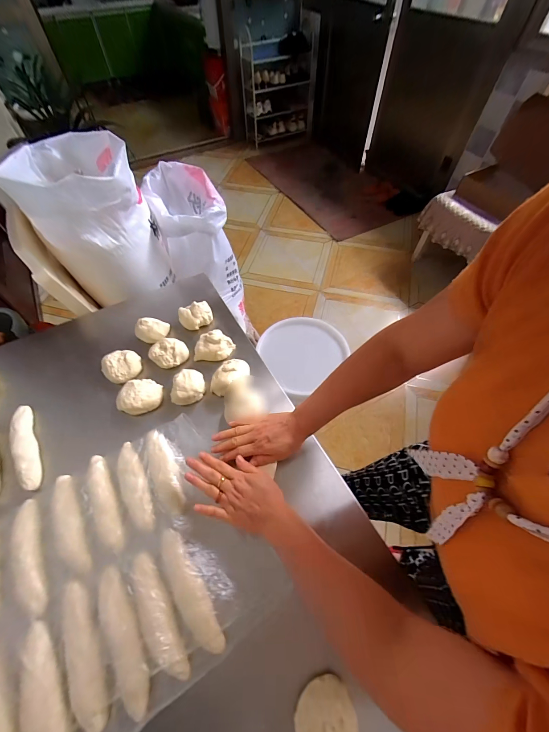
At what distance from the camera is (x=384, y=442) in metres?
1.286

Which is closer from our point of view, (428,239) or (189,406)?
(189,406)

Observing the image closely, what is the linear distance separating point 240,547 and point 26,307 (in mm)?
1775

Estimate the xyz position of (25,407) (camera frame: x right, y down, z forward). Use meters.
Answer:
(-0.487, 0.080, 0.567)

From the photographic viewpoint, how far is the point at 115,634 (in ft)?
1.268

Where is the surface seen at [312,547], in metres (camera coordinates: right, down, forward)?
(0.050, 0.238, 0.384)

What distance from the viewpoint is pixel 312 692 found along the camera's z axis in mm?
362

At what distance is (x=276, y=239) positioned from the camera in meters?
2.035

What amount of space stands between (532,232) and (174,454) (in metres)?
0.547

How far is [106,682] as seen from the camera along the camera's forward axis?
1.212 ft

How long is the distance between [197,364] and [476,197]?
182.8 centimetres

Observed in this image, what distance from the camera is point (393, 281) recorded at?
70.72 inches

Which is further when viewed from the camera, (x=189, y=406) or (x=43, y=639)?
(x=189, y=406)

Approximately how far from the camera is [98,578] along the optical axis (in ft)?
1.404

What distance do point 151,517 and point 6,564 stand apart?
0.703ft

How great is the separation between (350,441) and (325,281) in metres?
1.016

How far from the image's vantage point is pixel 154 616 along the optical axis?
1.303ft

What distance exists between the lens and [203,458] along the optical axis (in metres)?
0.485

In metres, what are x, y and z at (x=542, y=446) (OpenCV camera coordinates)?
(0.179, 0.054, 0.196)

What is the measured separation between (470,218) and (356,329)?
803 mm
